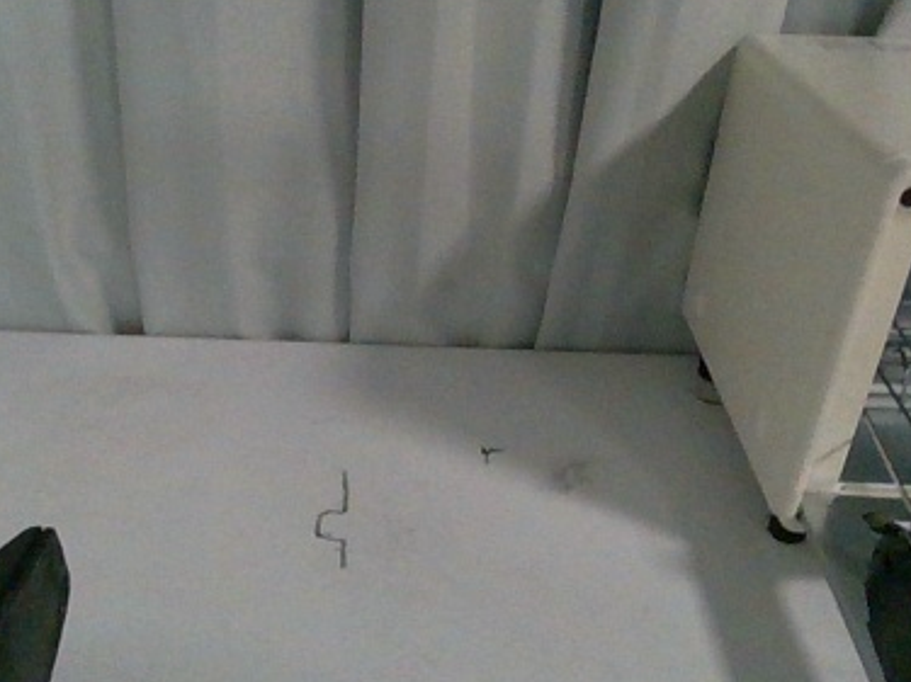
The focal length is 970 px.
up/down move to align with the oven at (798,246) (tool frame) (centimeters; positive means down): 11
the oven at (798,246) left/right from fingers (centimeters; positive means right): 19
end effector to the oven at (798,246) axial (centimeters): 31
